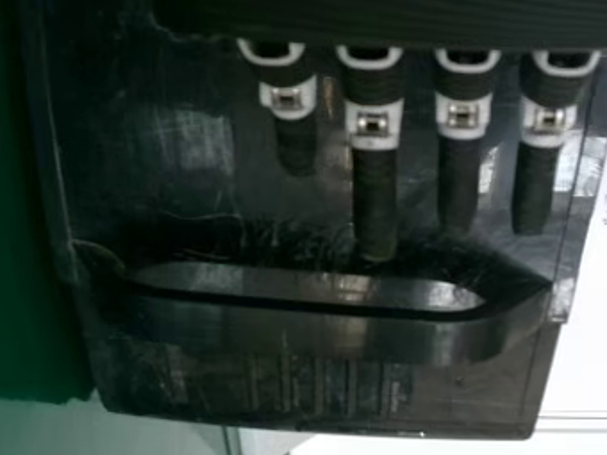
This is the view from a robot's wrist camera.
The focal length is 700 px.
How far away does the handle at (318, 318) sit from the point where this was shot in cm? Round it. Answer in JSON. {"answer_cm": 29}
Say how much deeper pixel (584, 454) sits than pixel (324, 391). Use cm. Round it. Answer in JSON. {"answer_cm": 60}
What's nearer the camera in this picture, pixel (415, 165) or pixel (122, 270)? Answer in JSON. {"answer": "pixel (415, 165)"}
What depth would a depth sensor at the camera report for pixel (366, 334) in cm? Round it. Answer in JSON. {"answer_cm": 29}
